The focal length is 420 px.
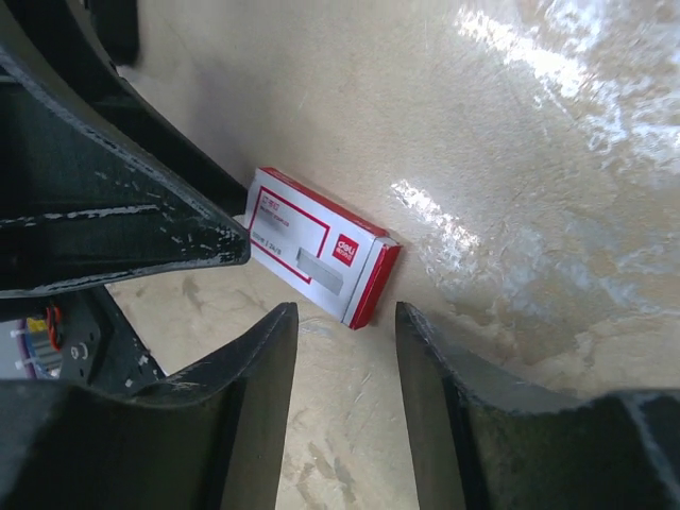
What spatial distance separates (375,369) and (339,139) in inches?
3.76

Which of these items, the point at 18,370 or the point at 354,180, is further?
the point at 18,370

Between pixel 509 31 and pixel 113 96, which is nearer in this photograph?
pixel 509 31

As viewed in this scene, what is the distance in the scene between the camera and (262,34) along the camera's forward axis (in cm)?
18.9

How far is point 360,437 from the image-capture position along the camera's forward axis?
0.597 feet

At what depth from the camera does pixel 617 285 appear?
119 mm

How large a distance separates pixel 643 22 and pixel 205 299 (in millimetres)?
221

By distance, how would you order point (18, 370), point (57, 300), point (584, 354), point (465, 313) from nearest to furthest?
point (584, 354), point (465, 313), point (57, 300), point (18, 370)

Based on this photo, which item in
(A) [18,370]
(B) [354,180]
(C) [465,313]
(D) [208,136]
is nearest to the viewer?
(C) [465,313]

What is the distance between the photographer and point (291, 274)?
18.0 cm

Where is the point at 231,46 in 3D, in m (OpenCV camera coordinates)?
(-0.057, -0.105, 0.202)

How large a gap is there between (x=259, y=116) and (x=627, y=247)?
157 mm

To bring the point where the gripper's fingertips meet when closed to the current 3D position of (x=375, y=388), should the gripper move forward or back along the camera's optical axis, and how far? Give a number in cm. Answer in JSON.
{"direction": "forward", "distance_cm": 2.5}

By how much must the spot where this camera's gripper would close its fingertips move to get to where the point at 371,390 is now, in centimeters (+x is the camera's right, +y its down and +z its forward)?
(1.1, 3.6, 2.6)

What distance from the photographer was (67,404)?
3.4 centimetres

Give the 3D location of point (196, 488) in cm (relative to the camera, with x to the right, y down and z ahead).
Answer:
(-2.2, 3.2, 5.9)

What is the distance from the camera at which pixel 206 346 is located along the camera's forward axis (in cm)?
24.1

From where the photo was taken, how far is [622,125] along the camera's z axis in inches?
4.51

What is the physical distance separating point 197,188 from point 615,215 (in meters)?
0.163

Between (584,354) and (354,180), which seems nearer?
(584,354)

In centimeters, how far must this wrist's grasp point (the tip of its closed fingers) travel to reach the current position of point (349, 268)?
2.0

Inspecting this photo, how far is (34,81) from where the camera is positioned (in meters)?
0.109

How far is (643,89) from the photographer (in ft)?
0.364

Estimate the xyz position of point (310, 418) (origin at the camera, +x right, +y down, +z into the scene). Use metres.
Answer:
(-0.018, 0.074, 0.198)

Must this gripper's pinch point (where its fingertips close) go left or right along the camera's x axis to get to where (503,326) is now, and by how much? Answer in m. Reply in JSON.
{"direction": "right", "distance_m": 0.053}

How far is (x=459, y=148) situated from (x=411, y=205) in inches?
1.04

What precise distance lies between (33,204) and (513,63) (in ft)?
0.510
